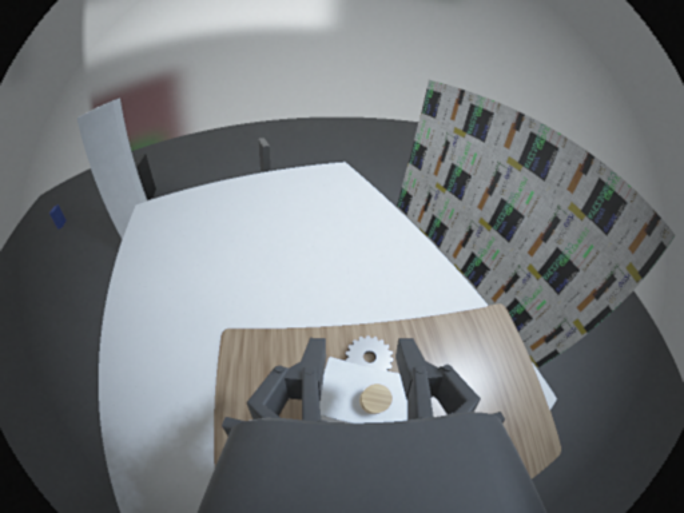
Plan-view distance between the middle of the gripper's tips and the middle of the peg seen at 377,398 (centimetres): 3.0
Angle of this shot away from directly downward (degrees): 45
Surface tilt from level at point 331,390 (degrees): 0
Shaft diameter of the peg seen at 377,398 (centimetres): 2.4
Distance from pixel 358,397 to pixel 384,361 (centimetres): 8.8
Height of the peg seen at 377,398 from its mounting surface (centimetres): 1.0
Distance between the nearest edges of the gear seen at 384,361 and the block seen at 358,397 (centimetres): 0.8
